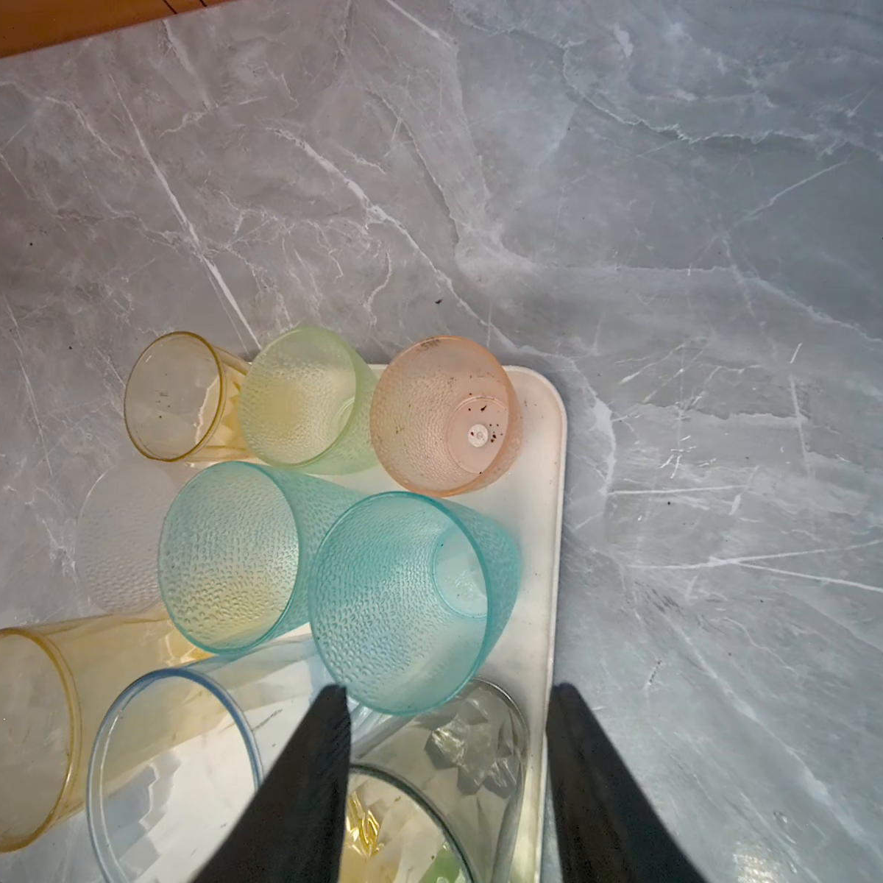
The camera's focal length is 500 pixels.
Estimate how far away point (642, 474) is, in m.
0.284
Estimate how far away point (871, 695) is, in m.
0.238
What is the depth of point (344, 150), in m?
0.383
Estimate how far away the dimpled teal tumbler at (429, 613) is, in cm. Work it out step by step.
Physical size ≈ 8.0 cm
Endpoints: (316, 554), (492, 646)
Size in pixels = sqrt((492 - 316)^2 + (646 - 554)^2) = 199 px
Distance = focal length * physical size / size in pixels = 500 * 8.0 / 199 = 20.1 cm
